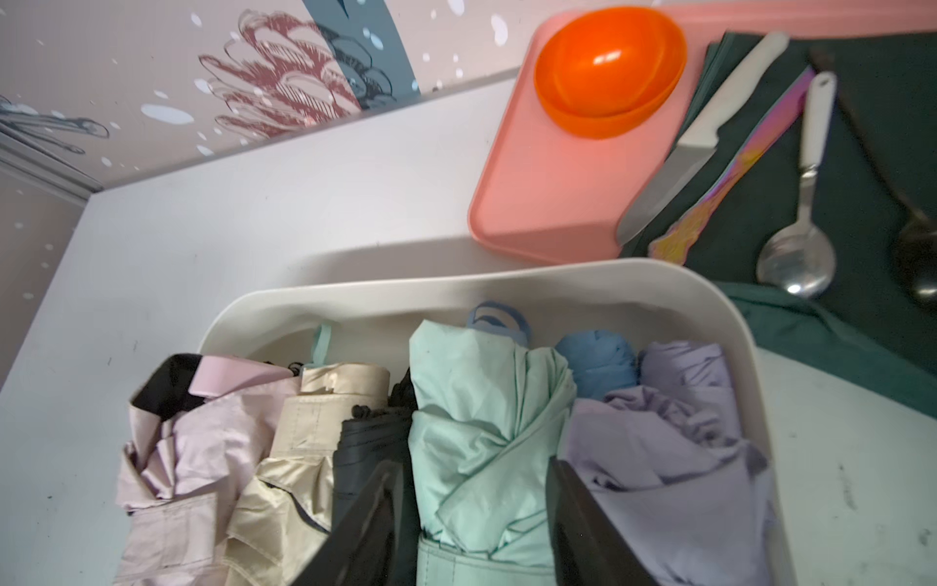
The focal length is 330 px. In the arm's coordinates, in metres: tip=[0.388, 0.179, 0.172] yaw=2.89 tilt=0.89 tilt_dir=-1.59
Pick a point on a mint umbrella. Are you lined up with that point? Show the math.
Mint umbrella: at (482, 406)
Spot straight below the gripper: (504, 465)
Offset right in the image ≈ -0.009 m
Offset up in the image ≈ 0.022 m
Image right, in the arm's axes = (cos(yaw), sin(yaw)) = (cos(2.89), sin(2.89)) = (-0.969, 0.249)
Image up, in the arm's axes = (-sin(yaw), cos(yaw)) = (-0.249, -0.969)
Move = offset right × image right + offset up × image up = -0.009 × (-0.969, 0.249) + 0.022 × (-0.249, -0.969) = (0.003, -0.024) m
Target = tip + move = (0.388, 0.179) + (0.003, -0.024) = (0.391, 0.155) m
Distance to move = √(0.003² + (-0.024)²) = 0.024 m
Lined up (within 0.02 m)? 0.024 ≥ 0.02, so no
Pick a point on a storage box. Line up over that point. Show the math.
Storage box: at (457, 289)
Spot straight below the gripper: (504, 465)
Offset right in the image ≈ -0.036 m
Offset up in the image ≈ 0.095 m
Image right, in the arm's axes = (cos(yaw), sin(yaw)) = (cos(2.89), sin(2.89)) = (-0.969, 0.249)
Image up, in the arm's axes = (-sin(yaw), cos(yaw)) = (-0.249, -0.969)
Move = offset right × image right + offset up × image up = -0.036 × (-0.969, 0.249) + 0.095 × (-0.249, -0.969) = (0.011, -0.101) m
Target = tip + move = (0.388, 0.179) + (0.011, -0.101) = (0.399, 0.078) m
Distance to move = √(0.011² + (-0.101)²) = 0.102 m
Lined up already (within 0.02 m)? 0.102 ≥ 0.02, so no
